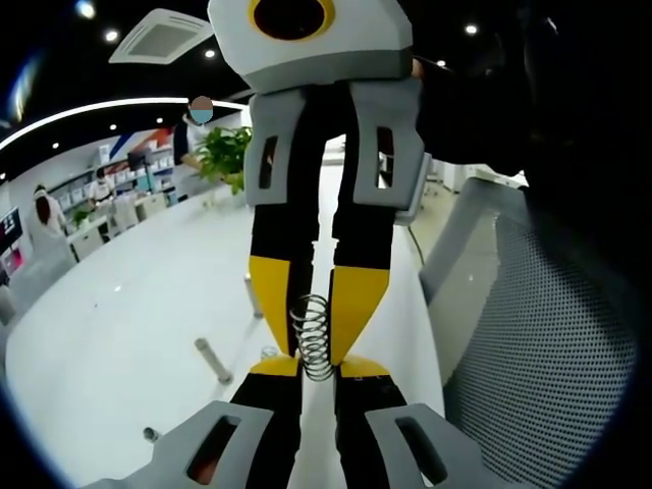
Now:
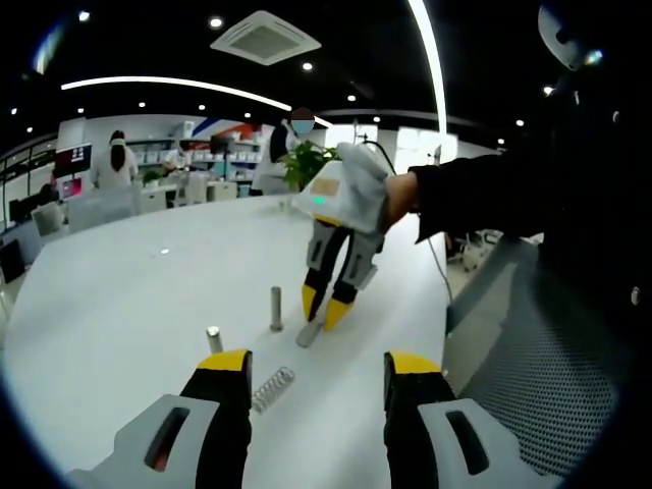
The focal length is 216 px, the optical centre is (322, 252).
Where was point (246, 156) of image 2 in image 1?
[167, 162]
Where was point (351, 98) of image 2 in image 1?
hidden
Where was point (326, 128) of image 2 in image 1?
[240, 111]
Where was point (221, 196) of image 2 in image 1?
[152, 211]
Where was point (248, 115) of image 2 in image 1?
[160, 120]
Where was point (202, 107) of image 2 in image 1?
[113, 127]
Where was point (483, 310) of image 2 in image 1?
[465, 271]
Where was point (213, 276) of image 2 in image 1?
[146, 323]
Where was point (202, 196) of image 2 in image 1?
[133, 218]
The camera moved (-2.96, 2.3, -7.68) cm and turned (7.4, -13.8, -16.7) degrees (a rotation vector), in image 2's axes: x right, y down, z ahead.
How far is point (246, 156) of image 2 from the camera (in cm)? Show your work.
Same point in image 1: (167, 162)
Lens distortion: too large to triangulate
Depth ≈ 449.8 cm
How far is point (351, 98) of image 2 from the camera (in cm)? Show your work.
Same point in image 1: hidden, so can't triangulate
Depth ≈ 375.3 cm
